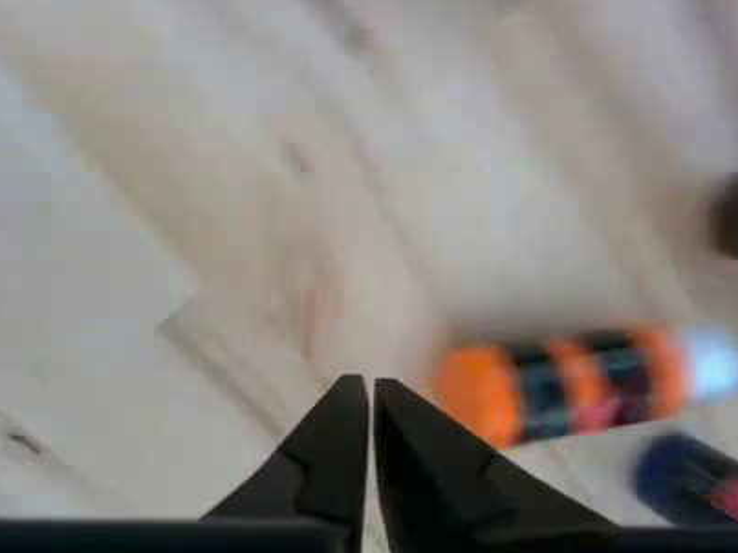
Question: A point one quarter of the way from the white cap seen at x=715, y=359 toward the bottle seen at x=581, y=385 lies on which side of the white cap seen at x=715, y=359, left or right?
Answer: Left

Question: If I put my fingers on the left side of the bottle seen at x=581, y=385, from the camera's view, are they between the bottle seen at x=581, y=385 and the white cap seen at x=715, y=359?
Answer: No

